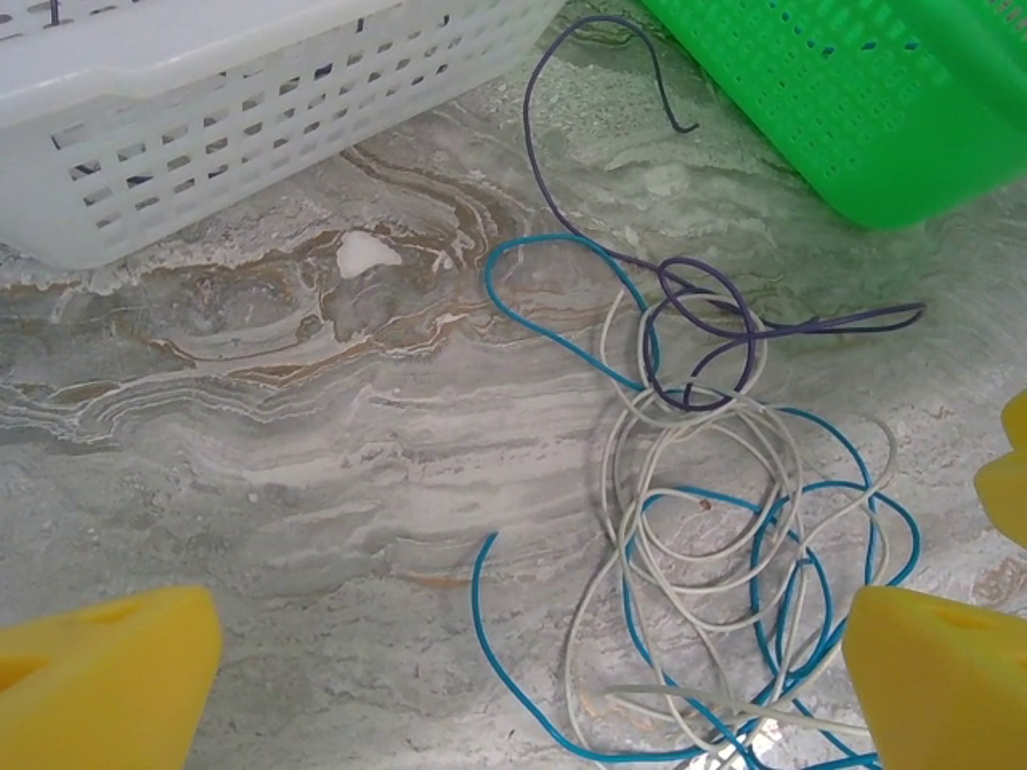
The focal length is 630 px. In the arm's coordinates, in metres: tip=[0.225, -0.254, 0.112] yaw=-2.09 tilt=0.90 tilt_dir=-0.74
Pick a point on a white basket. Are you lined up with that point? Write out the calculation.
White basket: at (294, 71)
Going straight down, the gripper lands at: (439, 645)
Offset right in the image ≈ -0.053 m
Offset up in the image ≈ 0.127 m
Image right, in the arm's axes = (cos(yaw), sin(yaw)) = (cos(-2.09), sin(-2.09)) = (-0.496, -0.868)
Image up, in the arm's axes = (-sin(yaw), cos(yaw)) = (0.868, -0.496)
Move = offset right · image right + offset up · image up = -0.053 · (-0.496, -0.868) + 0.127 · (0.868, -0.496) = (0.137, -0.017) m
Goal = tip + move = (0.225, -0.254) + (0.137, -0.017) = (0.362, -0.271) m
Length of the move = √(0.137² + (-0.017)²) = 0.138 m
Lined up (within 0.02 m)? 0.138 ≥ 0.02, so no
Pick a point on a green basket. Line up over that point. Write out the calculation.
Green basket: at (893, 100)
Going straight down, the gripper lands at: (439, 645)
Offset right in the image ≈ 0.143 m
Offset up in the image ≈ 0.179 m
Image right, in the arm's axes = (cos(yaw), sin(yaw)) = (cos(-2.09), sin(-2.09)) = (-0.496, -0.868)
Image up, in the arm's axes = (-sin(yaw), cos(yaw)) = (0.868, -0.496)
Move = offset right · image right + offset up · image up = 0.143 · (-0.496, -0.868) + 0.179 · (0.868, -0.496) = (0.084, -0.213) m
Goal = tip + move = (0.225, -0.254) + (0.084, -0.213) = (0.309, -0.467) m
Length of the move = √(0.084² + (-0.213)²) = 0.229 m
Lined up before the move (within 0.02 m)? 0.229 ≥ 0.02, so no
